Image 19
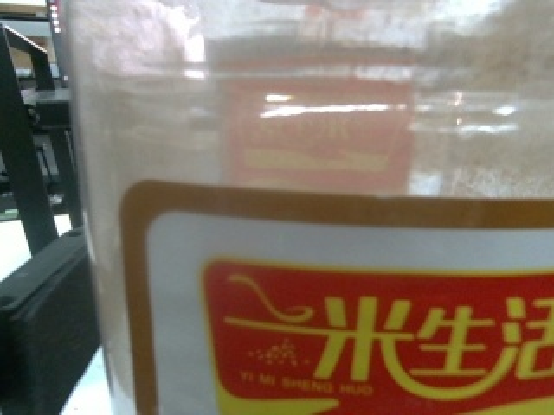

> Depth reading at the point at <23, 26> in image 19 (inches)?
96.5
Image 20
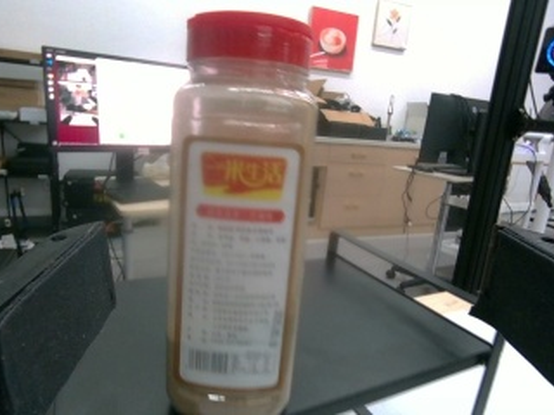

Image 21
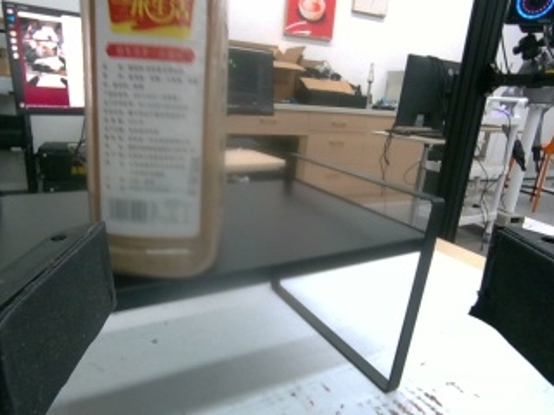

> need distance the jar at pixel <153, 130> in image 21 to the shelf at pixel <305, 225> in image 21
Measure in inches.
6.3
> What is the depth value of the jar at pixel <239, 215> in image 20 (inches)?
6.9
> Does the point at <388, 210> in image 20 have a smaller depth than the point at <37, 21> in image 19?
no
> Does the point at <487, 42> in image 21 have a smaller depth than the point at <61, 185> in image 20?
yes
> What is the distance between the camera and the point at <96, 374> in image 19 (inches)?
8.0
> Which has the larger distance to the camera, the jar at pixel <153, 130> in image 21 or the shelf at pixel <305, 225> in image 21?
shelf
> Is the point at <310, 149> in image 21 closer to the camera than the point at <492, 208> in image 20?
no
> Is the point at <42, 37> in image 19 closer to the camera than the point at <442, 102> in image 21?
no
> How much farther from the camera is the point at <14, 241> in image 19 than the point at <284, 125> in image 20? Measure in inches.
7.8
